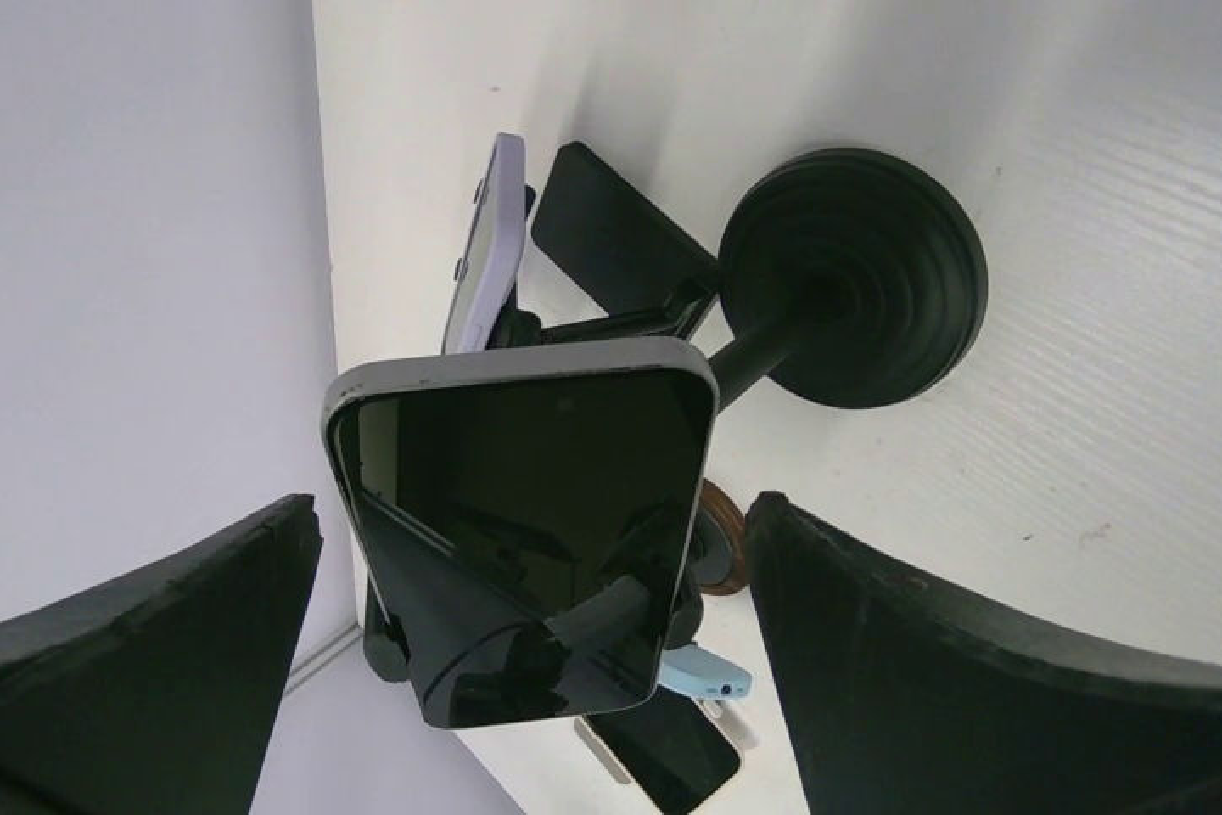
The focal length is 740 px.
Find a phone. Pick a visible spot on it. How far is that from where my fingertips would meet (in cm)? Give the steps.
Where the fingertips would meet: at (536, 502), depth ≈ 14.9 cm
Phone: at (669, 746), depth ≈ 52.2 cm
Ahead = object depth - fingertip depth = 52.2 - 14.9 = 37.3 cm
Right of the fingertips ≈ 9.2 cm
Down from the fingertips ≈ 22.0 cm
Straight-line distance = √(ahead² + right² + down²) = √(37.3² + 9.2² + 22.0²) = 44.3 cm
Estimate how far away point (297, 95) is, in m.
0.532
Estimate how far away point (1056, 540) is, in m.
0.302
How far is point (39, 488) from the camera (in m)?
0.569
